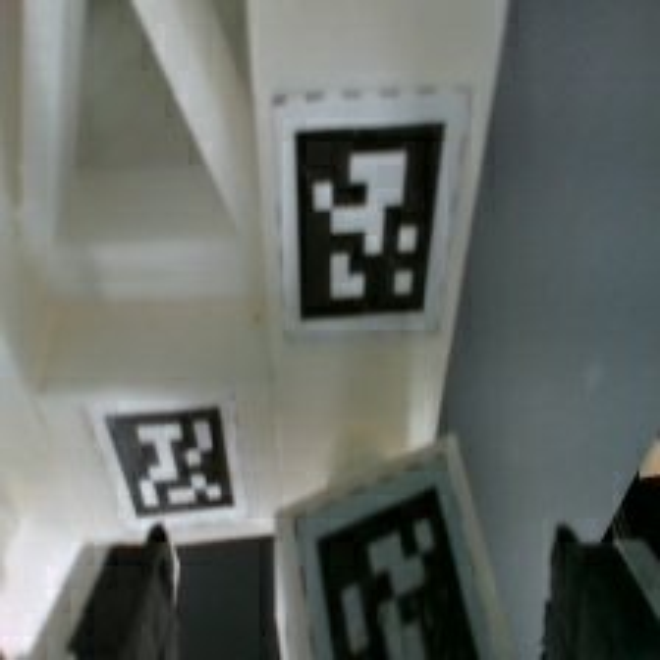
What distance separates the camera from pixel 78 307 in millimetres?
88

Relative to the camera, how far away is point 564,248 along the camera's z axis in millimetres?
219

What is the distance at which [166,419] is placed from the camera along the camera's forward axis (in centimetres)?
9.1

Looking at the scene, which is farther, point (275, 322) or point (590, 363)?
point (590, 363)

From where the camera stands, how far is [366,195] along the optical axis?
0.07 meters

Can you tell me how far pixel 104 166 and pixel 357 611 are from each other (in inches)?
2.61

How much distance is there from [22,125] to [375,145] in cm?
5.5

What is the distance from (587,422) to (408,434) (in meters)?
0.24

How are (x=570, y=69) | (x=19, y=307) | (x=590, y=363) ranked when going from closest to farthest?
1. (x=19, y=307)
2. (x=570, y=69)
3. (x=590, y=363)

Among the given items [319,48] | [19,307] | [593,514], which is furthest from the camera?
[593,514]

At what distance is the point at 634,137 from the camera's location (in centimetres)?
19.3

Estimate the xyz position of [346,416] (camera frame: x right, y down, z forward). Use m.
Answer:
(0.002, 0.010, 0.094)

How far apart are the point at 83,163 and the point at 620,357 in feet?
0.89

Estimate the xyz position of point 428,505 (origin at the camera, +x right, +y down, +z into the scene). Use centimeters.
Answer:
(1.6, 1.7, 8.0)

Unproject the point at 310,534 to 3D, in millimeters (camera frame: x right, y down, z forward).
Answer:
(-4, 19, 76)

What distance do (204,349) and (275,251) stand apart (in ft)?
0.07

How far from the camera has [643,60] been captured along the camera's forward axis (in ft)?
0.58

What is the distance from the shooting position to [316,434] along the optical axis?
0.313ft

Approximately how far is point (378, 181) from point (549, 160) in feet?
0.50

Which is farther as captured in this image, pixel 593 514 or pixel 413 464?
pixel 593 514

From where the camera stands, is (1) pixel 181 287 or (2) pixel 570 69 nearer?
(1) pixel 181 287

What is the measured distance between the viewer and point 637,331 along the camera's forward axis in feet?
0.82

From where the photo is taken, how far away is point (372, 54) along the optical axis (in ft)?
0.20
